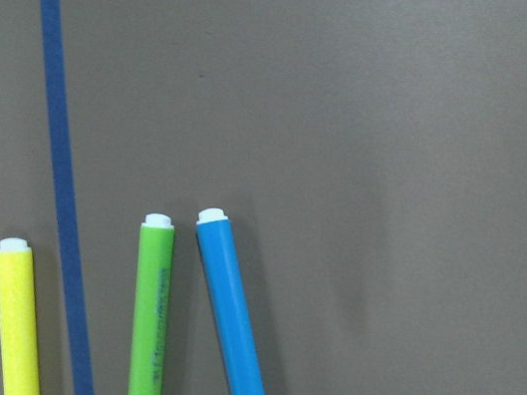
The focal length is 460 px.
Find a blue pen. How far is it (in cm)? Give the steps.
Location: (216, 246)
Edges: (221, 348), (253, 341)
Size in pixels = √((253 − 221)² + (348 − 341)²) = 33 px
Real size ≈ 1.4 cm
Distance = focal length × real size ÷ size in pixels = 460 × 1.4 ÷ 33 = 19.5 cm
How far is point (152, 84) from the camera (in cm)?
21.4
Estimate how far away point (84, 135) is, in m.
0.215
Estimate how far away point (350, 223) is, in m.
0.213
